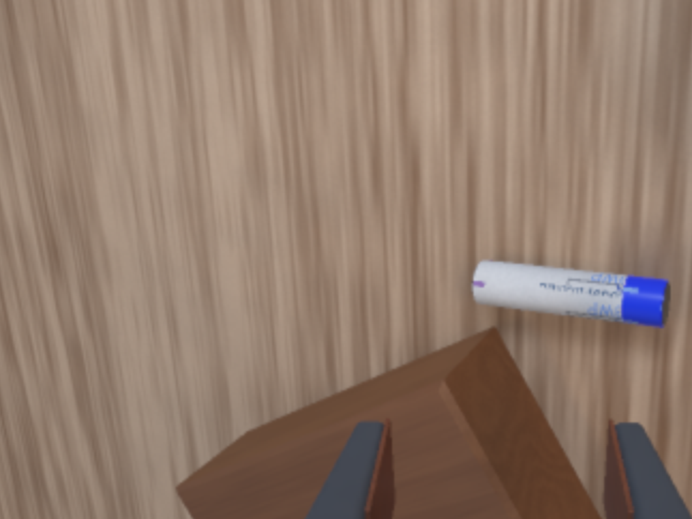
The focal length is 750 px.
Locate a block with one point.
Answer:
(455,490)

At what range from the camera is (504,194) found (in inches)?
6.73

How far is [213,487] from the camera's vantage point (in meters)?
0.21

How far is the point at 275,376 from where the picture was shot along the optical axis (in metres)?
0.23

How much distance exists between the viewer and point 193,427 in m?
0.26

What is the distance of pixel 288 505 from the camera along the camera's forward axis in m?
0.20

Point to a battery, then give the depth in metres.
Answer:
[573, 292], 0.158 metres

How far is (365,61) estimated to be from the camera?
18.0 centimetres

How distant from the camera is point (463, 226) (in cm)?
18.0
